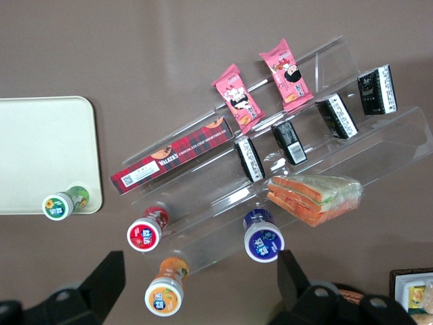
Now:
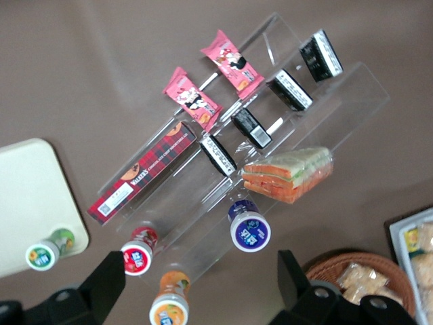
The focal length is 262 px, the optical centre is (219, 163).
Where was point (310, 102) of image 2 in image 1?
[355, 132]
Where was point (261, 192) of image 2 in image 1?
[283, 207]
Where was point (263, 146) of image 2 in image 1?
[296, 163]
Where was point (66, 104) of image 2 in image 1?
[117, 71]
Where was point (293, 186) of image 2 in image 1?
[320, 211]
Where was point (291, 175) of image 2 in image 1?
[321, 199]
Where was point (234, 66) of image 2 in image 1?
[288, 77]
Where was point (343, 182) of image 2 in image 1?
[361, 219]
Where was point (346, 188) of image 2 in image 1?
[362, 226]
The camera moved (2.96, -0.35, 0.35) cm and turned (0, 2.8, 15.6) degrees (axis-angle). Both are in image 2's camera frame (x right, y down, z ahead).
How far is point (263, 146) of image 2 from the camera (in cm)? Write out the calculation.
Match in image 1: (296, 163)
Lens distortion: small
Without the rotation = (296, 163) rotated by (0, -2.8, -15.6) degrees = (280, 144)
Parallax in x = 280 - 263 = 17 px
Pixels from centre = 280 - 219 = 61 px
Depth = (focal length × move right - pixels from centre × move ahead) / parallax = (262 × 2.96 - 61 × 0.35) / 17 = (775.52 - 21.35) / 17 = 754.17 / 17 = 44.4 cm
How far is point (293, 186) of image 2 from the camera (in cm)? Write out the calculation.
Match in image 1: (320, 211)
Lens distortion: small
Without the rotation = (320, 211) rotated by (0, -2.8, -15.6) degrees = (315, 183)
Parallax in x = 315 - 293 = 22 px
Pixels from centre = 315 - 219 = 96 px
Depth = (focal length × move right - pixels from centre × move ahead) / parallax = (262 × 2.96 - 96 × 0.35) / 22 = (775.52 - 33.6) / 22 = 741.92 / 22 = 33.7 cm
